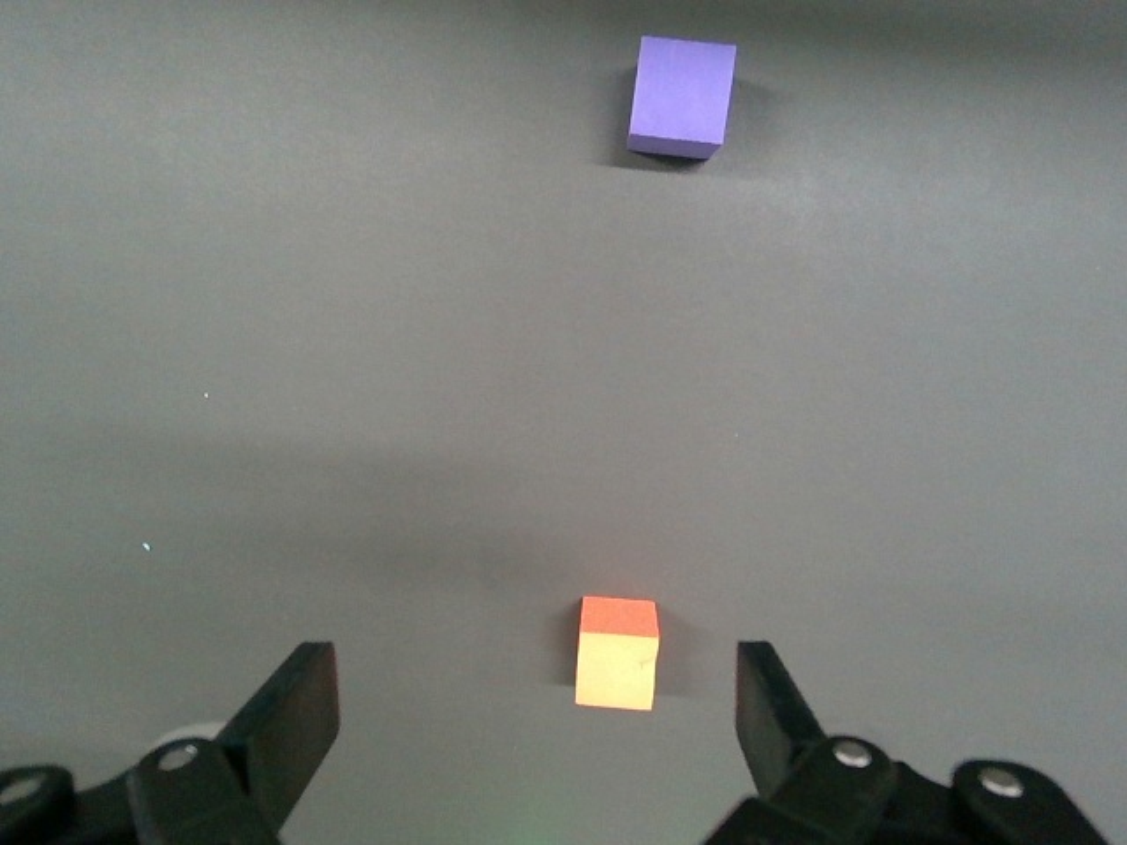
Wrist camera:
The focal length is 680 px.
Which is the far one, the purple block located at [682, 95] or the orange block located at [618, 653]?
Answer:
It's the orange block.
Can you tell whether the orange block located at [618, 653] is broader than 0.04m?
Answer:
yep
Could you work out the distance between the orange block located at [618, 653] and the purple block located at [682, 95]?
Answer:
Approximately 15.5in.
